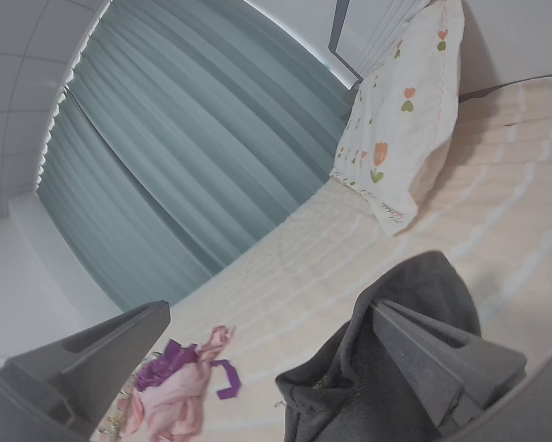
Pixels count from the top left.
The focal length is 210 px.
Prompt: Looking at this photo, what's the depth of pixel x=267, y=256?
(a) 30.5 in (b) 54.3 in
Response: (a)

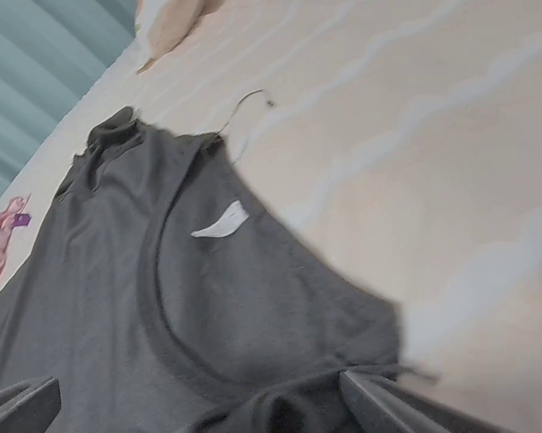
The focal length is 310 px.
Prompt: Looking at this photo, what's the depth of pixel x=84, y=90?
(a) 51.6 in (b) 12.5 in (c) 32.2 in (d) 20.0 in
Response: (a)

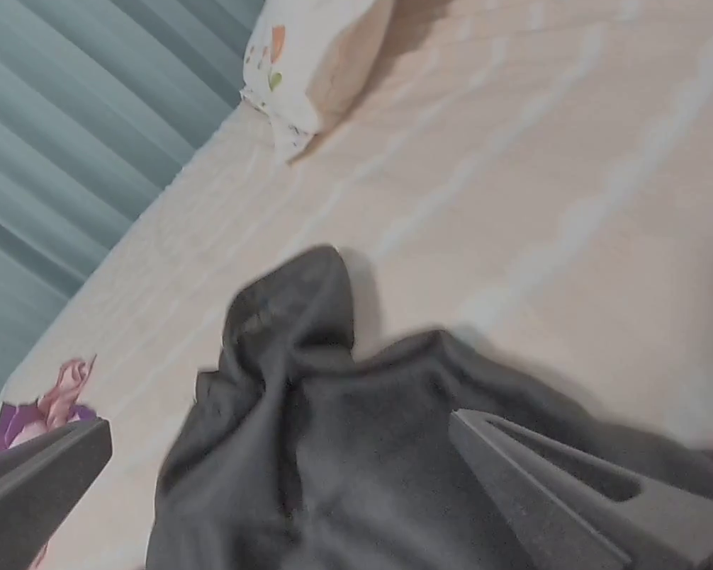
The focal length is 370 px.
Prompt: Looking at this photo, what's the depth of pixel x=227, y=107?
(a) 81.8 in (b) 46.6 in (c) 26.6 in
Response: (b)

